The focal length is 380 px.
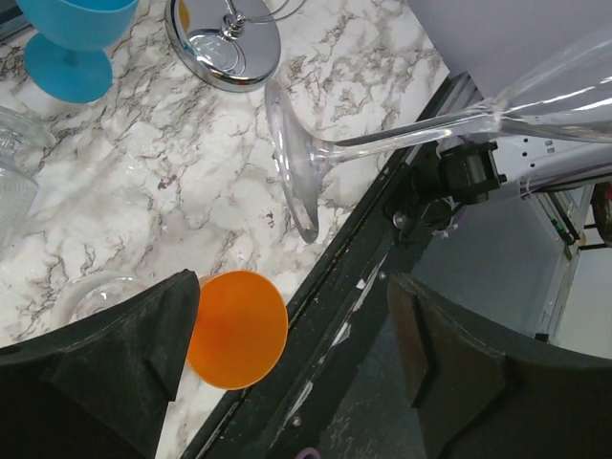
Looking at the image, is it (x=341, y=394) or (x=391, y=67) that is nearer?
(x=341, y=394)

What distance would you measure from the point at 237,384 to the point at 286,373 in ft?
0.716

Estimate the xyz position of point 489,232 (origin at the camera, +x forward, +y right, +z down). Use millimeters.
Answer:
(755, 364, -3)

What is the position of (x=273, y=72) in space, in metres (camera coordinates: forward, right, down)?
(0.502, -0.047, -0.218)

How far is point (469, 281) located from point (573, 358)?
0.683 meters

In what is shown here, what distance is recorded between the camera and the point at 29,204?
32.1 centimetres

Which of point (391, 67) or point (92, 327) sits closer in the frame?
point (92, 327)

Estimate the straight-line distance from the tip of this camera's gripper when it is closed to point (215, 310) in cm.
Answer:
18.2

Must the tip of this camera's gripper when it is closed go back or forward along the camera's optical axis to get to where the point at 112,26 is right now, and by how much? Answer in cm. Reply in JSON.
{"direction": "forward", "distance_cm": 11.5}

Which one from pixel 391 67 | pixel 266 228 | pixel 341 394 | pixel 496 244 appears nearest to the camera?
pixel 266 228

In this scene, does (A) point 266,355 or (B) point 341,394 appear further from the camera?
(B) point 341,394

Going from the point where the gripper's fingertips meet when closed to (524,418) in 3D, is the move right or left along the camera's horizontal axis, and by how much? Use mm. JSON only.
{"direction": "right", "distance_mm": 41}

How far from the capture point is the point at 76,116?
372mm

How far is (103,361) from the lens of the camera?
0.081 metres

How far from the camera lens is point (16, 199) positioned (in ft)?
1.007

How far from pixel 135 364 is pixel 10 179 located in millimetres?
284

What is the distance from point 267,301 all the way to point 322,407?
0.871 feet

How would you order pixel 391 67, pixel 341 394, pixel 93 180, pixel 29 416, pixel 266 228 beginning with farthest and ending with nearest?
1. pixel 391 67
2. pixel 341 394
3. pixel 266 228
4. pixel 93 180
5. pixel 29 416

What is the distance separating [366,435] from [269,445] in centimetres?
15.6

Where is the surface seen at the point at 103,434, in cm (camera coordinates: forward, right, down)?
(8.1, -4.5, 4.4)

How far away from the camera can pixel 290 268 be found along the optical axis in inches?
19.37

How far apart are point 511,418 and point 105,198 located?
404mm

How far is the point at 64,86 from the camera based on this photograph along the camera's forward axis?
14.43 inches

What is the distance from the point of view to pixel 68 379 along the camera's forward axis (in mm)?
69

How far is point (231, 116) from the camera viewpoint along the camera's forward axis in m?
0.469

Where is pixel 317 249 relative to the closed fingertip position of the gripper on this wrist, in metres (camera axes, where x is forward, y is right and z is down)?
(0.370, 0.019, 0.002)

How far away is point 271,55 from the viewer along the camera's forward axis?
0.489 m
